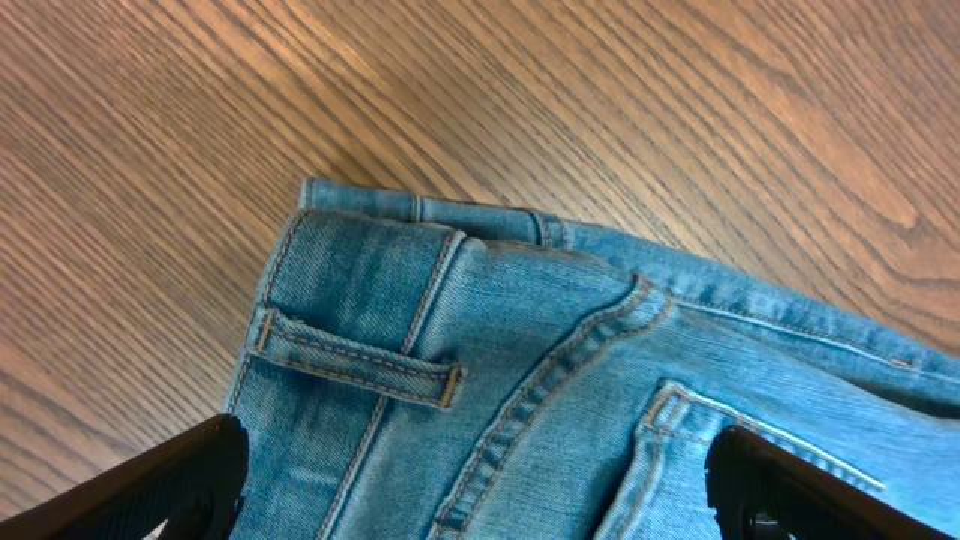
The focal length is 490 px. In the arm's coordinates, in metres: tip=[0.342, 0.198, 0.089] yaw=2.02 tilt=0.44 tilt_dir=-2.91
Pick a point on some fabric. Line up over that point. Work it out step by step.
Fabric: at (504, 360)
Spot straight below the gripper: (455, 358)
Gap right in the picture ≈ 0.018 m
Gap up in the picture ≈ -0.002 m
Picture right, in the arm's axes = (cos(yaw), sin(yaw)) = (cos(2.02), sin(2.02)) = (-0.434, 0.901)
Picture up, in the arm's axes = (-sin(yaw), cos(yaw)) = (-0.901, -0.434)
Move = gap right × picture right + gap up × picture up = 0.018 × (-0.434, 0.901) + (-0.002) × (-0.901, -0.434) = (-0.006, 0.017) m
Goal = tip + move = (0.342, 0.198) + (-0.006, 0.017) = (0.336, 0.215) m
Length of the move = √((-0.006)² + 0.017²) = 0.018 m
Lined up to begin with (within 0.02 m)? 0.018 < 0.02, so yes
